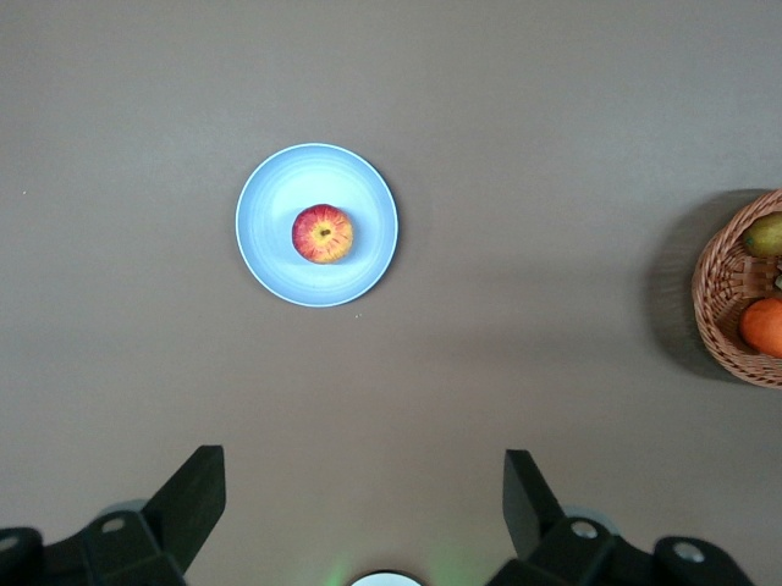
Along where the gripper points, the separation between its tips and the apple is 39 centimeters.
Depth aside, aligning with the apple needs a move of 7 centimeters left and 11 centimeters up.
